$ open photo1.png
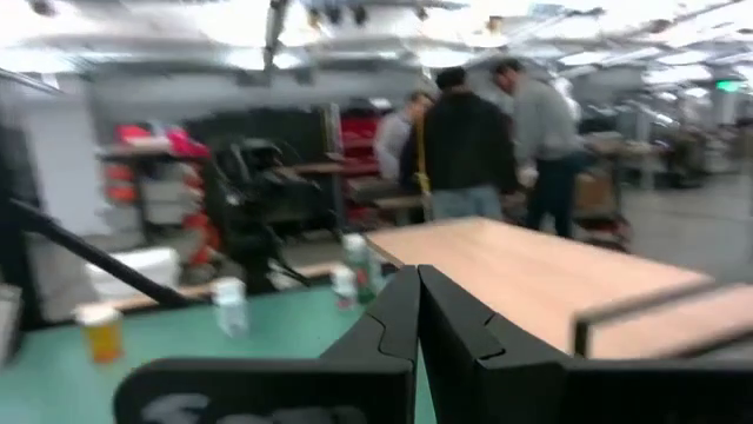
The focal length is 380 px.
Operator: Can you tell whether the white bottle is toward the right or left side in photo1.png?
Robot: Left.
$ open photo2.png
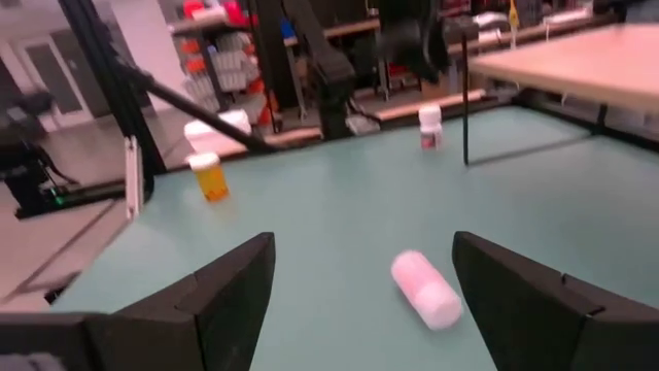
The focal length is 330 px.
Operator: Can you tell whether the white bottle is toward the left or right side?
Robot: Right.
